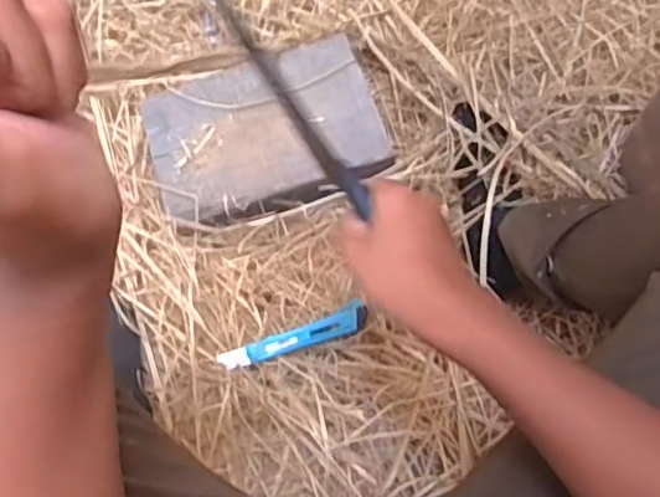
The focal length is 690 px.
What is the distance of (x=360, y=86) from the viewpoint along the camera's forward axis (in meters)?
0.820

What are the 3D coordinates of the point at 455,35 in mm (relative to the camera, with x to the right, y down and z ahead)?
(170, -288, 935)

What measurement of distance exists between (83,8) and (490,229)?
2.006ft

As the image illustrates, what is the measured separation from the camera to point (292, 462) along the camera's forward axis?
0.739 meters

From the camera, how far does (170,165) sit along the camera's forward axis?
82.5cm

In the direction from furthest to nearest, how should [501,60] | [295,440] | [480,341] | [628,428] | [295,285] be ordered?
1. [501,60]
2. [295,285]
3. [295,440]
4. [480,341]
5. [628,428]

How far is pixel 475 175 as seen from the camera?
83.7cm

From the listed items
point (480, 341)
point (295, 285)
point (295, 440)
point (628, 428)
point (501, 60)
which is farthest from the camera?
point (501, 60)

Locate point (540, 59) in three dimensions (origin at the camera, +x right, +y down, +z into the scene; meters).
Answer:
(0.281, -0.253, 0.923)

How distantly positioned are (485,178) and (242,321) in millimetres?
332

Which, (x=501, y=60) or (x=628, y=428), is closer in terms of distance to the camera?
(x=628, y=428)

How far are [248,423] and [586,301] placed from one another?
0.374 metres

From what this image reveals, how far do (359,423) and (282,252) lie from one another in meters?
0.215

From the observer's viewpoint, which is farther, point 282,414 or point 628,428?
point 282,414

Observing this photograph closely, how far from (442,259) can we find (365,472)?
34.6 centimetres

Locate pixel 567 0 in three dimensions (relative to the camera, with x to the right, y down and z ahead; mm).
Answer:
(322, -335, 935)

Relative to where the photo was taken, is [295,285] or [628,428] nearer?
[628,428]

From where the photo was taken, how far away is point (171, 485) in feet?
1.357

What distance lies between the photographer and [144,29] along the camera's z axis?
3.014 feet

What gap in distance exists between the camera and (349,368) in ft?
2.527

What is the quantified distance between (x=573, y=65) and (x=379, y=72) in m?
0.258

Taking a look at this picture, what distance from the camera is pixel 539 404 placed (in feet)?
1.338

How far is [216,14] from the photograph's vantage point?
917 millimetres
